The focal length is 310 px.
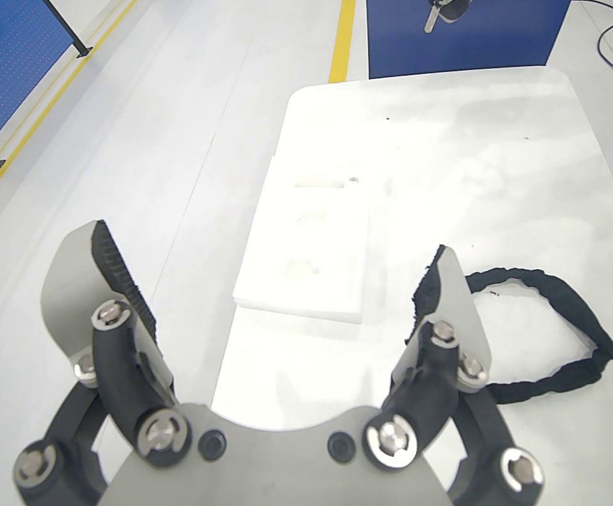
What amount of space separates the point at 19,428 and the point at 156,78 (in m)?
2.239

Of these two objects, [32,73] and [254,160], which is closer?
[254,160]

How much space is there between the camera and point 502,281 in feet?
1.453

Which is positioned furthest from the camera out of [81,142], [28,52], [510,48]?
[28,52]

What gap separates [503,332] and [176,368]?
105.3 centimetres

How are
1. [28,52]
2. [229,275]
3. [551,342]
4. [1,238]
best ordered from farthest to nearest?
[28,52] > [1,238] > [229,275] > [551,342]

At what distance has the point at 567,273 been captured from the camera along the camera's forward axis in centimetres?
44.6

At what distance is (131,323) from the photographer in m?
0.081

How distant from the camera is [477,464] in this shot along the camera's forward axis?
0.075m

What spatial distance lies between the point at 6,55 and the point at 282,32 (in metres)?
2.224

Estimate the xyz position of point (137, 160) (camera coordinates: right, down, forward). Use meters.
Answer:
(-1.010, -0.554, 1.695)

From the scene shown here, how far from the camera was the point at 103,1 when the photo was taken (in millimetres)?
2727

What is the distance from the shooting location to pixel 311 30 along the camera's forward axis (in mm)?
1969

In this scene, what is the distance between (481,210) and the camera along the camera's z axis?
51.5 cm

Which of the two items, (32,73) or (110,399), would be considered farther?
(32,73)

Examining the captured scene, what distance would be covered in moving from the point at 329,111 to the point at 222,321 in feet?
2.780

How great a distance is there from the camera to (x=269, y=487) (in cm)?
5.5

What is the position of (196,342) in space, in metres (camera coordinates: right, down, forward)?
(-0.415, 0.340, 1.139)

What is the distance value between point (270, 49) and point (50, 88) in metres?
2.149

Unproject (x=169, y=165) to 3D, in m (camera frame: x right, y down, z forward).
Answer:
(-0.771, -0.493, 1.620)

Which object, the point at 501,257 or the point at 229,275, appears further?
the point at 229,275

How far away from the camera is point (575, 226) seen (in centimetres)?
47.4

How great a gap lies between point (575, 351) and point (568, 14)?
85.12 inches
